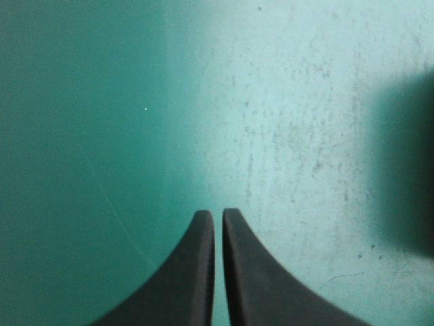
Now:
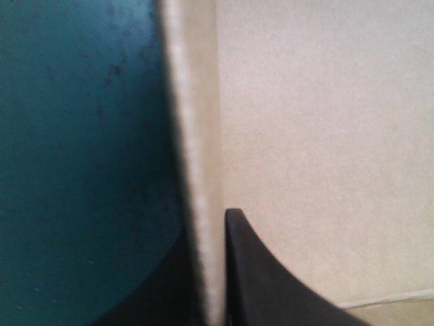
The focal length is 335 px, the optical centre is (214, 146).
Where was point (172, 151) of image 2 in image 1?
out of view
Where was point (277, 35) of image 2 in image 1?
out of view
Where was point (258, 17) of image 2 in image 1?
out of view
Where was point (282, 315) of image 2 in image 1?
on the gripper
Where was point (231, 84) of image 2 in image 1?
out of view
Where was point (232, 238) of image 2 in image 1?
on the gripper
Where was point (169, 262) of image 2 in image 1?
on the gripper
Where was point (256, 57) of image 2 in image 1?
out of view
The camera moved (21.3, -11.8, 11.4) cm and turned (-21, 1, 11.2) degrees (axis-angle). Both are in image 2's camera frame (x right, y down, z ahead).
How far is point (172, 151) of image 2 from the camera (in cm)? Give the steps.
In image 1: out of view, so can't triangulate
Depth ≈ 15.3 cm
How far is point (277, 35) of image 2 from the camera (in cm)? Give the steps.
In image 1: out of view, so can't triangulate
Depth ≈ 14.2 cm
